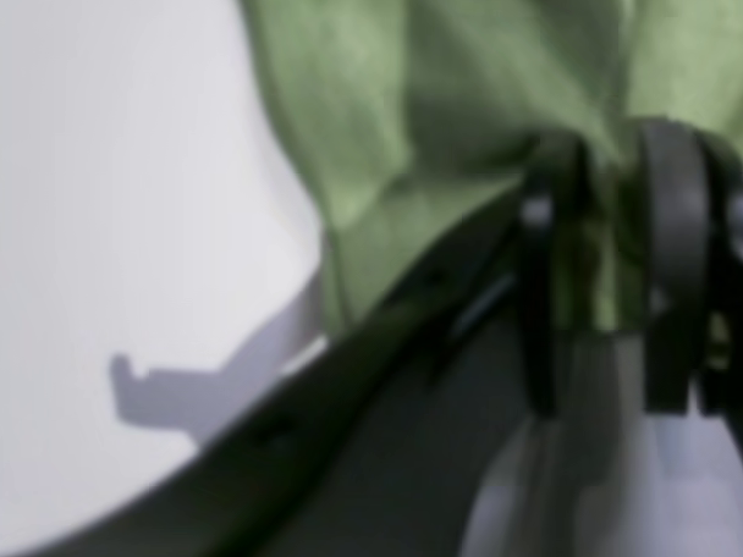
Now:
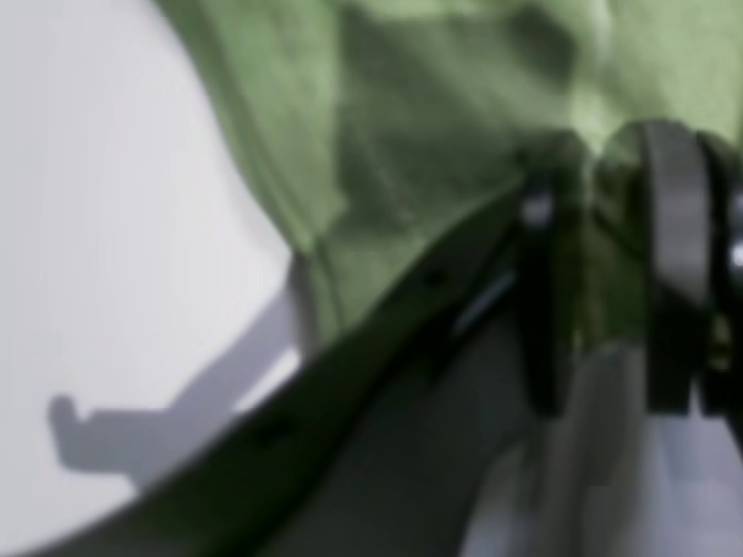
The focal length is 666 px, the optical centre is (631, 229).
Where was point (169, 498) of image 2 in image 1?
on the gripper
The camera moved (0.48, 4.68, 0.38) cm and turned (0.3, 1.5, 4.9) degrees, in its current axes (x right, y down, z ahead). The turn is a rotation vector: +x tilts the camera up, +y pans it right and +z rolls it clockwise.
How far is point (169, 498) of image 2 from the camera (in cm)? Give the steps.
Same point in image 1: it moves with the camera, so can't triangulate
Depth: about 5.5 cm
